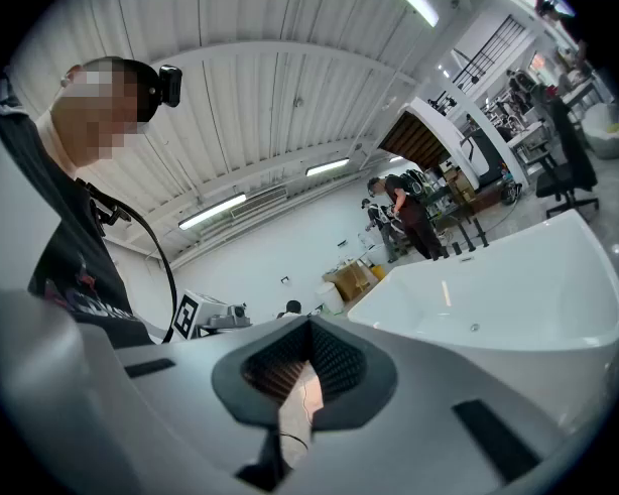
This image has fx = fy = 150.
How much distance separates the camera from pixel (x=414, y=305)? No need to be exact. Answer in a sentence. The camera is separated from pixel (x=414, y=305) by 114 cm.
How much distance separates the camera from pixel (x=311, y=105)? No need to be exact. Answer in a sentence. The camera is separated from pixel (x=311, y=105) by 159 cm.
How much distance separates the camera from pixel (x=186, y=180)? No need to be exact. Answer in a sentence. The camera is separated from pixel (x=186, y=180) by 158 cm.
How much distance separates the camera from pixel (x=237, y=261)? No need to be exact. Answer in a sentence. The camera is separated from pixel (x=237, y=261) by 316 cm.
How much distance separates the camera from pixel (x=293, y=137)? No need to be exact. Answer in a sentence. The camera is separated from pixel (x=293, y=137) by 205 cm.
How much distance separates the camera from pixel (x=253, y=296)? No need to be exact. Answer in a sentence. The camera is separated from pixel (x=253, y=296) by 306 cm.
